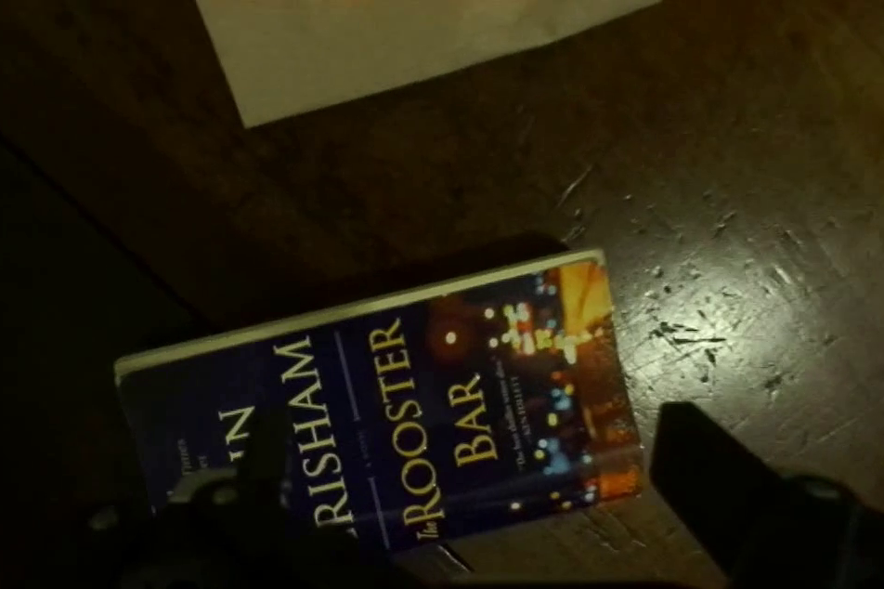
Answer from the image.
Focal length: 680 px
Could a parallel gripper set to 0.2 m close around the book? yep
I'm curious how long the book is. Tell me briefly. Maybe 0.188 m.
